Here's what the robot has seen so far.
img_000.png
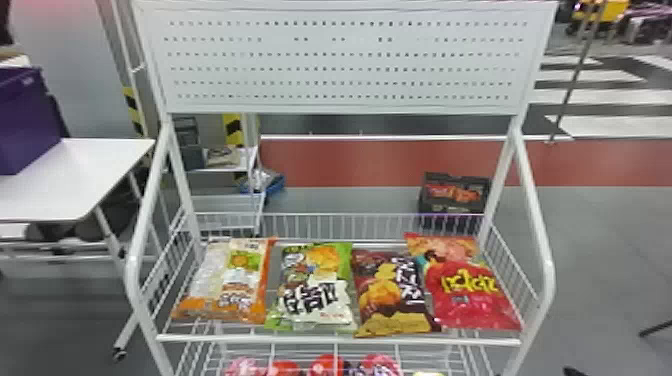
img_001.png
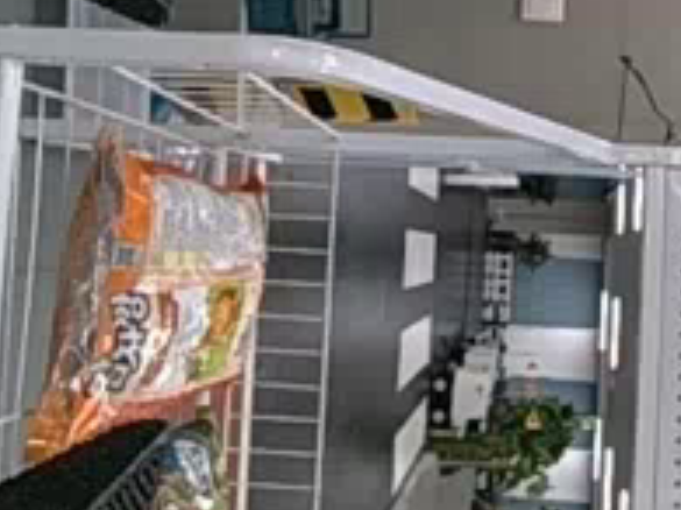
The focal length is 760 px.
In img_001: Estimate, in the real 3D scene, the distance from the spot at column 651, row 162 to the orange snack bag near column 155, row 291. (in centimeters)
37 cm
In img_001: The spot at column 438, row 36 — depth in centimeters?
222 cm
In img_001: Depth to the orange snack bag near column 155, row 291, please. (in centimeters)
44 cm
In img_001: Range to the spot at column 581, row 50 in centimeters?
211 cm
